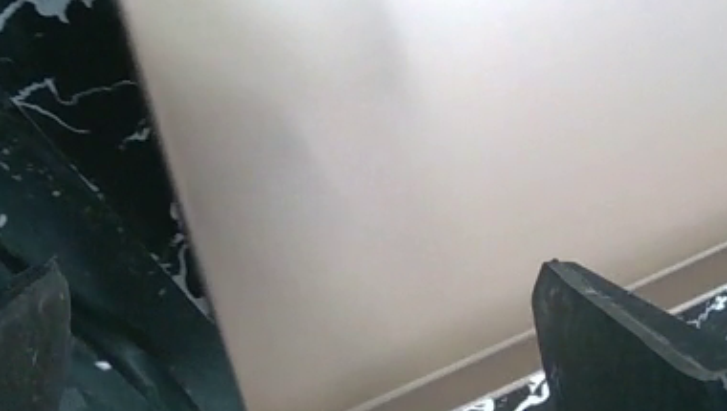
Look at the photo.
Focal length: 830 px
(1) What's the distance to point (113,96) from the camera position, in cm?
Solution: 20.9 cm.
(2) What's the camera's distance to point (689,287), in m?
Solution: 0.273 m.
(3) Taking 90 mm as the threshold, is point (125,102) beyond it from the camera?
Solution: Yes.
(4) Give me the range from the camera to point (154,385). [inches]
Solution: 9.7 in.
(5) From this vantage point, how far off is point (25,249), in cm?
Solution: 21.6 cm.
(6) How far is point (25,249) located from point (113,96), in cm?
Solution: 4.8 cm.
